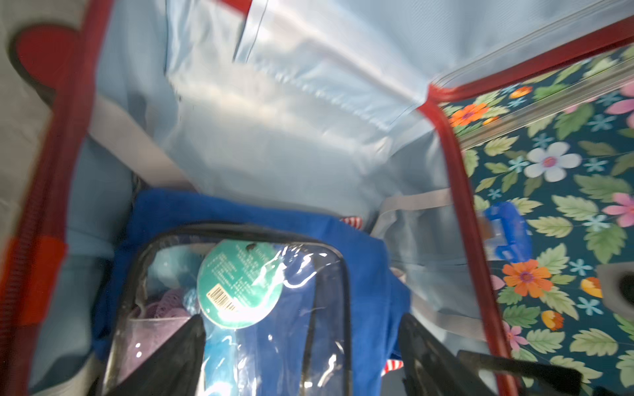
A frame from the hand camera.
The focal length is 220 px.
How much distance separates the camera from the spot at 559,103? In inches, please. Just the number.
20.3
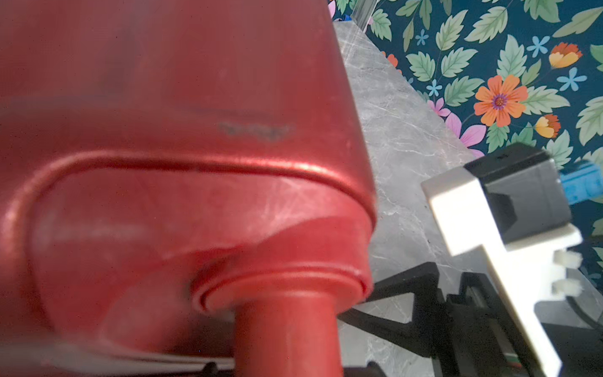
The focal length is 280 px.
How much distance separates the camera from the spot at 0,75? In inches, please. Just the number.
2.2
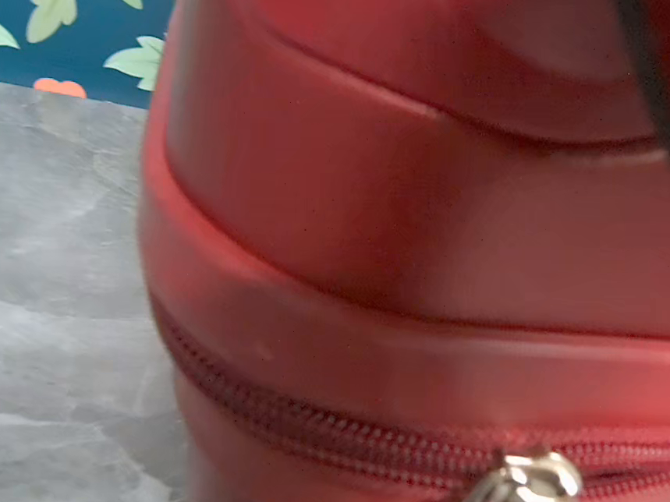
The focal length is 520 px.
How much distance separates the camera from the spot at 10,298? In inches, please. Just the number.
10.1
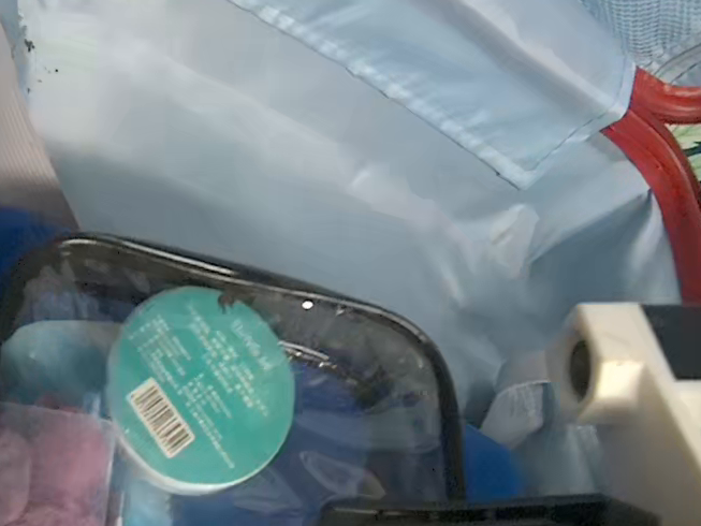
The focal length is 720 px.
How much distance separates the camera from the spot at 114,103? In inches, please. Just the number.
13.5
